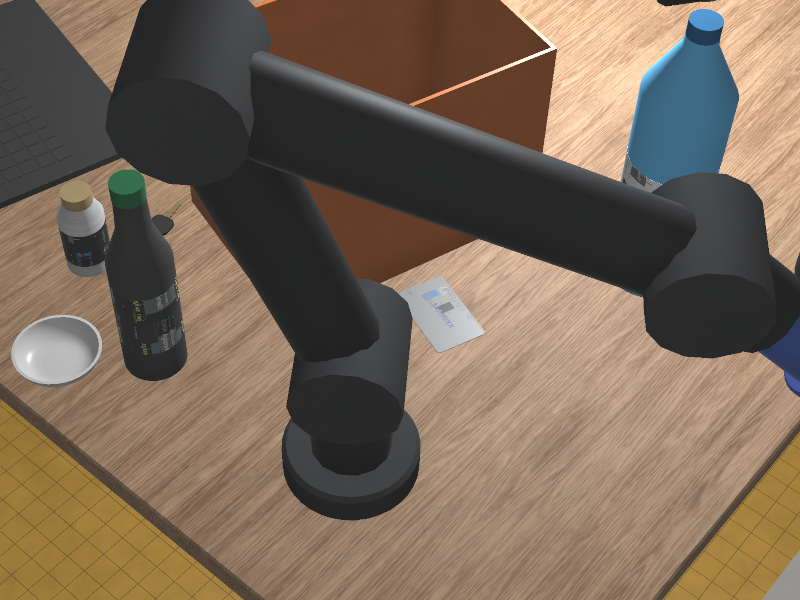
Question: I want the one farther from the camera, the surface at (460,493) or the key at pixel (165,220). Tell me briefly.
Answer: Looks like the key at pixel (165,220).

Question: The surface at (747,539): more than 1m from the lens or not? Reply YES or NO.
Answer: YES.

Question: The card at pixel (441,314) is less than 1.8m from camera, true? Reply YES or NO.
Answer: YES.

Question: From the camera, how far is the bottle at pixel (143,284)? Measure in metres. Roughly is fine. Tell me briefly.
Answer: Looks like 1.2m.

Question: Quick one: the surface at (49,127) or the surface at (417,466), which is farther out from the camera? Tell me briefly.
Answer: The surface at (49,127) is deeper.

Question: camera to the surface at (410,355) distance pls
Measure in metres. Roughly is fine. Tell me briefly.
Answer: Depth: 1.3m.

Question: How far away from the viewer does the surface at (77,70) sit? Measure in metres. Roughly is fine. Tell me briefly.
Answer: 1.6m.

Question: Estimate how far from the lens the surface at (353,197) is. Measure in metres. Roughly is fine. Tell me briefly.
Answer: Looks like 1.3m.

